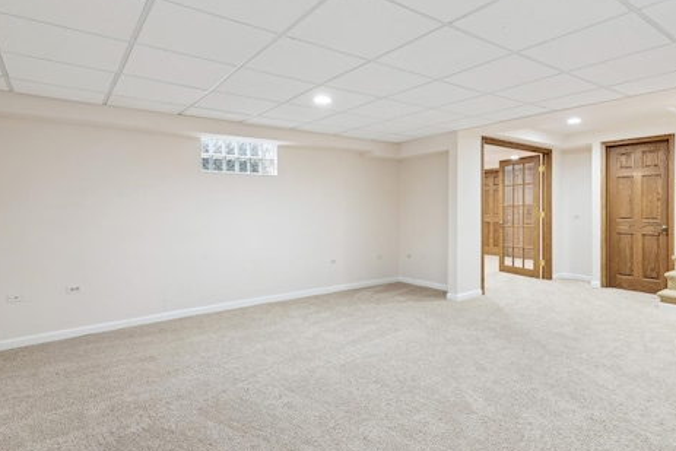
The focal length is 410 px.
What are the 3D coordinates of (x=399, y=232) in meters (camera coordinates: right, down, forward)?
(1.08, 0.11, 7.14)

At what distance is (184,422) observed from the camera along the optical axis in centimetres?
271

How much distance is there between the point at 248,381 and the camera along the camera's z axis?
129 inches

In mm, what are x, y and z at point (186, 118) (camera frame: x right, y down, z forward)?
(-1697, -1213, 4669)

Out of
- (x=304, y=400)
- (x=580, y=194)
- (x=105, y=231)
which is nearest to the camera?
(x=304, y=400)

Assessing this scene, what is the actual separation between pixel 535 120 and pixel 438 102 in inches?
57.9

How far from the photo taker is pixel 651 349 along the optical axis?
3719 mm

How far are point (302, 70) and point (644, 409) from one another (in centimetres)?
332

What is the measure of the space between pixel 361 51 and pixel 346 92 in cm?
98

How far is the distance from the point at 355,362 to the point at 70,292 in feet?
10.0

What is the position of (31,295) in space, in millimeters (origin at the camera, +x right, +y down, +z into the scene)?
(-2985, 668, 4263)

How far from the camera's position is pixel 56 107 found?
4.00m

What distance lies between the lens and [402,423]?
103 inches

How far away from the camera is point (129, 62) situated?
3.00m

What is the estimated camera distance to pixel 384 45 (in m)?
2.58

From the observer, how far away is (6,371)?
142 inches

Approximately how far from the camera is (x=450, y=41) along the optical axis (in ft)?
8.16

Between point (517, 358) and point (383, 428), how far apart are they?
166 cm

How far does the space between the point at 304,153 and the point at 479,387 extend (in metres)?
4.00

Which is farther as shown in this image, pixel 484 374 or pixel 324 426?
pixel 484 374

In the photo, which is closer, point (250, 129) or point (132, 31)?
point (132, 31)

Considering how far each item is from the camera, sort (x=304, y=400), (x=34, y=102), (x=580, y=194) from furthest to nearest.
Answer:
(x=580, y=194) → (x=34, y=102) → (x=304, y=400)

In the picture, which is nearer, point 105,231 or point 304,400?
point 304,400
